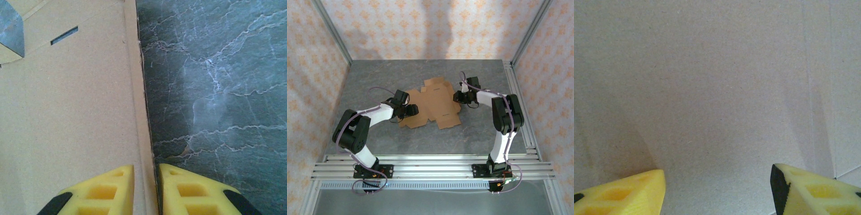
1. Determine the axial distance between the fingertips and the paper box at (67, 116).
roughly 0.06 m
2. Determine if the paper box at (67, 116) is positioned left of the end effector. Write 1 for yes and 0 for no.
1
